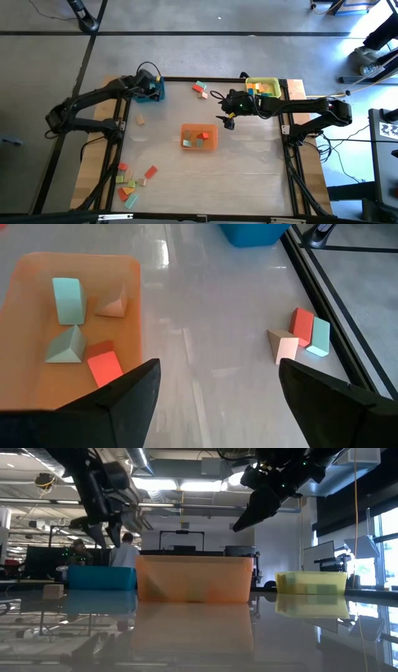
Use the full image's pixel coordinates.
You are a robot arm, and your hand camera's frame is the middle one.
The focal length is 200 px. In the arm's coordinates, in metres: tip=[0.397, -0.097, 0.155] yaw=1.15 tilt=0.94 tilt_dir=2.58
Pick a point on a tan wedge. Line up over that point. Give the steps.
Tan wedge: at (115, 305)
Where the gripper would land: (183, 420)
Offset right in the image ≈ -0.097 m
Offset up in the image ≈ 0.126 m
Image right, in the arm's axes = (cos(yaw), sin(yaw)) = (cos(1.15), sin(1.15)) = (0.408, 0.913)
Image up, in the arm's axes = (-sin(yaw), cos(yaw)) = (-0.913, 0.408)
Move = offset right × image right + offset up × image up = -0.097 × (0.408, 0.913) + 0.126 × (-0.913, 0.408) = (-0.155, -0.037) m
Goal = tip + move = (0.397, -0.097) + (-0.155, -0.037) = (0.242, -0.134) m
Distance to move = √((-0.155)² + (-0.037)²) = 0.159 m
Lined up to begin with (within 0.02 m)? 0.159 ≥ 0.02, so no
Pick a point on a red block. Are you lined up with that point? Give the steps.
Red block: at (104, 365)
Where the gripper would land: (183, 420)
Offset right in the image ≈ -0.095 m
Offset up in the image ≈ 0.050 m
Image right, in the arm's axes = (cos(yaw), sin(yaw)) = (cos(1.15), sin(1.15)) = (0.408, 0.913)
Image up, in the arm's axes = (-sin(yaw), cos(yaw)) = (-0.913, 0.408)
Move = offset right × image right + offset up × image up = -0.095 × (0.408, 0.913) + 0.050 × (-0.913, 0.408) = (-0.084, -0.066) m
Goal = tip + move = (0.397, -0.097) + (-0.084, -0.066) = (0.313, -0.163) m
Distance to move = √((-0.084)² + (-0.066)²) = 0.107 m
Lined up (within 0.02 m)? 0.107 ≥ 0.02, so no
